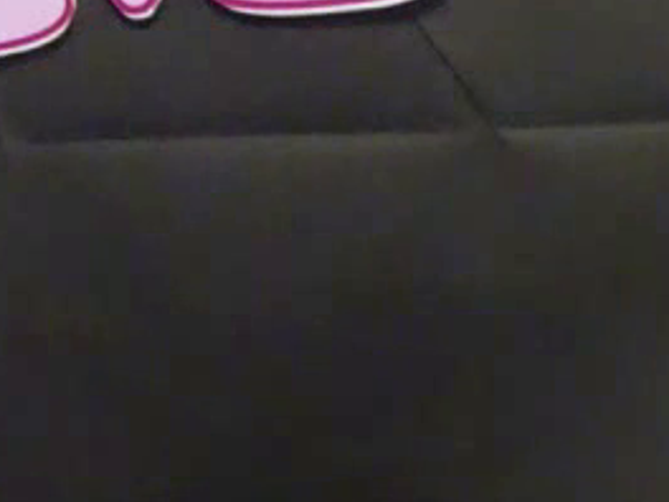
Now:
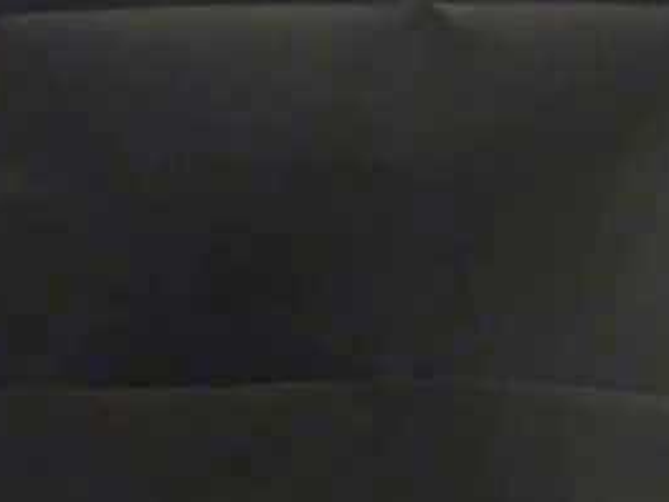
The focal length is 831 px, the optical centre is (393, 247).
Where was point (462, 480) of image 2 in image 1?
out of view
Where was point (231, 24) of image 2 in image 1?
[293, 150]
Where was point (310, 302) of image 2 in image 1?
[380, 434]
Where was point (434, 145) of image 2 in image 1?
[506, 272]
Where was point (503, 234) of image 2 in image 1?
[578, 361]
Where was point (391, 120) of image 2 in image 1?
[461, 247]
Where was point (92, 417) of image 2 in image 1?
out of view
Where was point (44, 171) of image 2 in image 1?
[104, 298]
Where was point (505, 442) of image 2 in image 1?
out of view
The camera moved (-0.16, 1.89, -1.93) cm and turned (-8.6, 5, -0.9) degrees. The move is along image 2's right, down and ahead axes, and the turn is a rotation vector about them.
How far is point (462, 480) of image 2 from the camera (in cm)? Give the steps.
Match in image 1: out of view, so can't triangulate
Depth by eye ≈ 80.0 cm
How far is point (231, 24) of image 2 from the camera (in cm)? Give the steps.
Match in image 1: (293, 150)
Lens distortion: too large to triangulate
Depth by eye ≈ 55.2 cm
